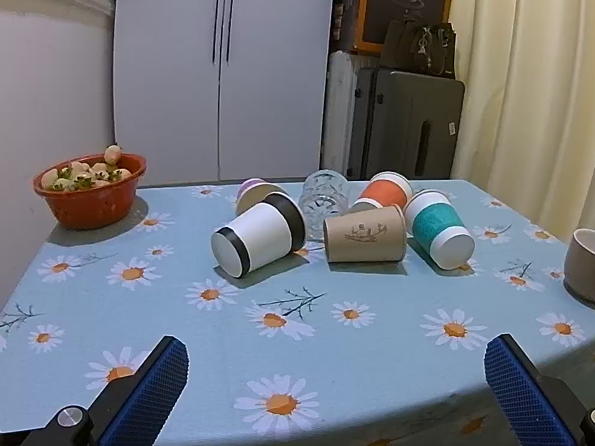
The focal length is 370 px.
Sweeping your eyes across the image from left to right, which do you reach first, the black-banded white paper cup at pixel (268,231) or the tan cup at pixel (372,233)?
a) the tan cup
b) the black-banded white paper cup
b
If a box is put right beside the tan cup at pixel (372,233) on its left-hand side in the picture, is it horizontally closer to the black-banded white paper cup at pixel (268,231) than the tan cup at pixel (372,233) is?
a) no
b) yes
b
